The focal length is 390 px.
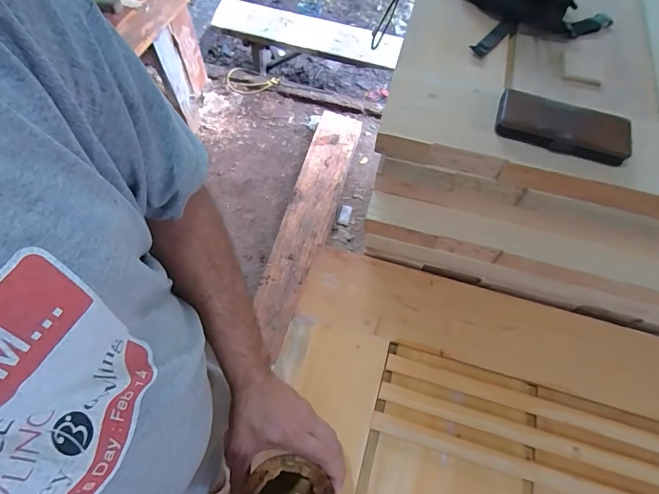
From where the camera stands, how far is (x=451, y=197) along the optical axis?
60.3cm

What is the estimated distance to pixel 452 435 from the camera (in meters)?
0.562

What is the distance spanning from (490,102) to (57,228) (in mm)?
536

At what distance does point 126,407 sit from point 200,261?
0.554 feet

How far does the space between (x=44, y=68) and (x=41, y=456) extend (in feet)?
0.691

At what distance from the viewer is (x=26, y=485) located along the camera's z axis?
211 millimetres

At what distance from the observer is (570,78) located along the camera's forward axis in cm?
59.1

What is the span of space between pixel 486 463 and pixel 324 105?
6.030 feet

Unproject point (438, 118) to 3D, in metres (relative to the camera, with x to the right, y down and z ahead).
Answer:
(0.156, -0.183, 0.554)

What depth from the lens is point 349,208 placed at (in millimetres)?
1787

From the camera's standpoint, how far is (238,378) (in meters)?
0.446

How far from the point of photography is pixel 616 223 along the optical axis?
54.6cm

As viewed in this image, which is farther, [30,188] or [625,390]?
[625,390]

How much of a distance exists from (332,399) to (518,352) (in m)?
0.299

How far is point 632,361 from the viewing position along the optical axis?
59.7 centimetres

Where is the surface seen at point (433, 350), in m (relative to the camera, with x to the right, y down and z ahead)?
(0.165, 0.163, 0.617)

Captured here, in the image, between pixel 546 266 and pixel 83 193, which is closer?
pixel 83 193

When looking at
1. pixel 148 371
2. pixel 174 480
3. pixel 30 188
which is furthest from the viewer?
pixel 174 480

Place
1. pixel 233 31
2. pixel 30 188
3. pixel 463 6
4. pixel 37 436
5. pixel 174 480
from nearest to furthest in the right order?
pixel 30 188, pixel 37 436, pixel 174 480, pixel 463 6, pixel 233 31

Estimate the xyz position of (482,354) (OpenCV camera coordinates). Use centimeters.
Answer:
(24.1, 17.0, 61.4)

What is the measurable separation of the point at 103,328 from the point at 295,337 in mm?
409

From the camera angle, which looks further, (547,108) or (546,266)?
(546,266)

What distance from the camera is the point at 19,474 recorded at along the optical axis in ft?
0.680
